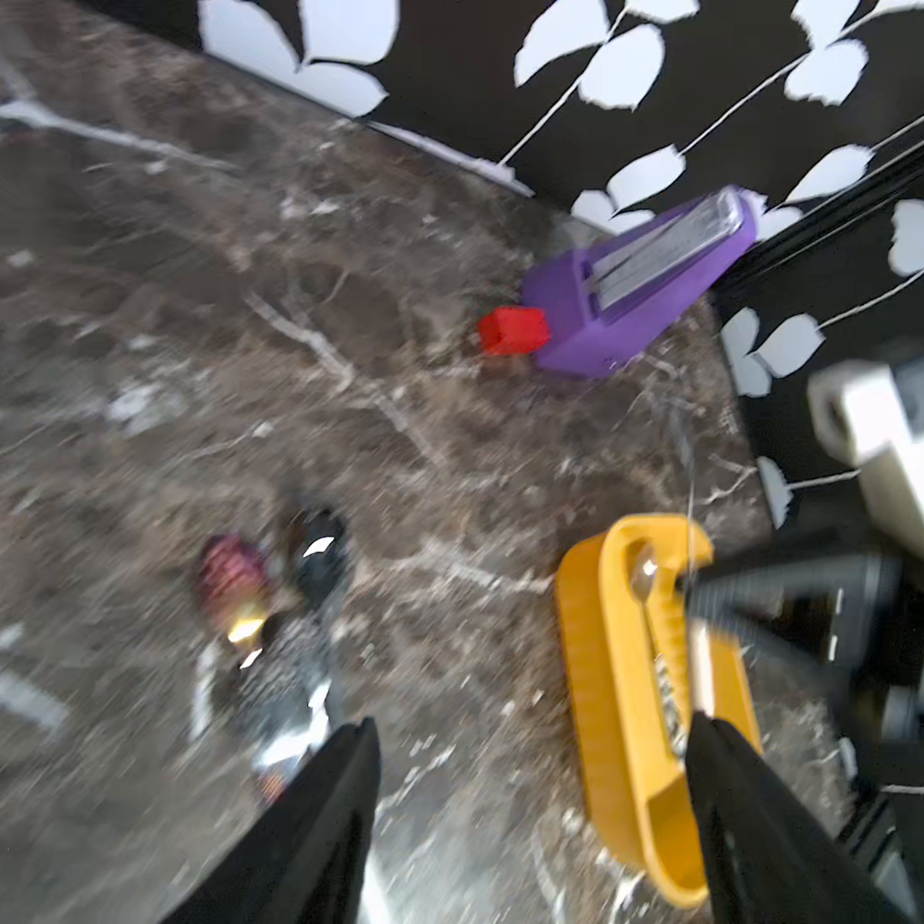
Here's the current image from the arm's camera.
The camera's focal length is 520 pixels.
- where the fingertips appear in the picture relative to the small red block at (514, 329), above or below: below
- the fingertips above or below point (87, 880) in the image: above
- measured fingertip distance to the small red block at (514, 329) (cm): 38.1
